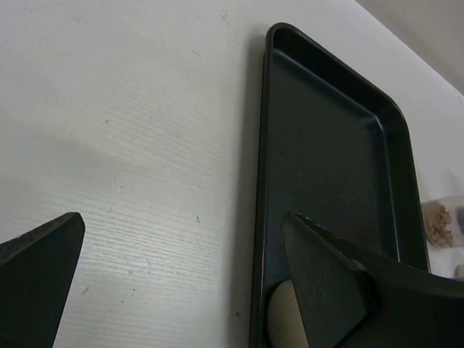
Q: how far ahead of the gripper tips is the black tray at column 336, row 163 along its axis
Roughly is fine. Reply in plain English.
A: Projected onto the approach axis, the distance from the fingertips to the black tray at column 336, row 163 comes to 0.17 m.
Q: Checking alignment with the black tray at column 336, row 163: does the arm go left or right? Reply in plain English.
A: The side of the gripper that the black tray at column 336, row 163 is on is the right.
